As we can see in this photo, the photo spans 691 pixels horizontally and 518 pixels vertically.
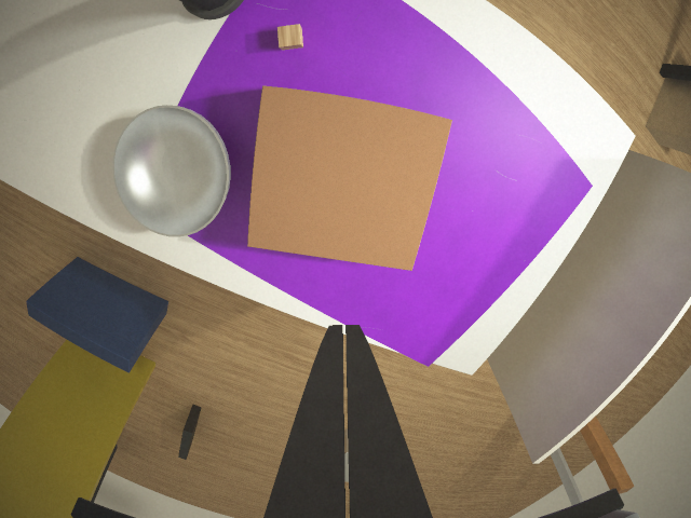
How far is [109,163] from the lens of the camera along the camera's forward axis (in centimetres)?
41.8

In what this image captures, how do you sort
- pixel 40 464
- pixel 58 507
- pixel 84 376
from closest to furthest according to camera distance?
pixel 58 507, pixel 40 464, pixel 84 376

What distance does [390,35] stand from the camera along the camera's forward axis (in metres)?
0.356

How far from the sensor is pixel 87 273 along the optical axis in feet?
4.798

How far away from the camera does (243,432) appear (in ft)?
7.217

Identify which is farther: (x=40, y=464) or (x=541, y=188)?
(x=40, y=464)

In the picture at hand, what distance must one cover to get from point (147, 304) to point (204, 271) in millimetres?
1332

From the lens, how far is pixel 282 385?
194.2 cm

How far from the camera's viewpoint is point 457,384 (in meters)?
1.976

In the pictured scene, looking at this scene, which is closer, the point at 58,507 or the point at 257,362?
the point at 58,507

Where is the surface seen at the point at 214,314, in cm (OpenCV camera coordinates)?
(-70.3, 29.8, 168.7)

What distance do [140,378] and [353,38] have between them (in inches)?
83.19

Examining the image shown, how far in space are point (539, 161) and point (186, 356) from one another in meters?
2.034

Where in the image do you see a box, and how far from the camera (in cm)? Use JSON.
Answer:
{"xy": [343, 177], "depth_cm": 37.3}

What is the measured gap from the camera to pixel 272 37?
1.163ft

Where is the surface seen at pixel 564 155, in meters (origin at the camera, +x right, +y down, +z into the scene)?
(0.338, -0.159, 0.425)

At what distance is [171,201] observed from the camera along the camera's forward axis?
17.33 inches

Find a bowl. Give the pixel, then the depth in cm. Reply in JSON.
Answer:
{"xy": [171, 171], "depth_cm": 42.7}

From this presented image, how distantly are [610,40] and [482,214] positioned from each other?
1.578 meters

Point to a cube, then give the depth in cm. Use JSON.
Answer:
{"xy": [289, 37], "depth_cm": 33.4}
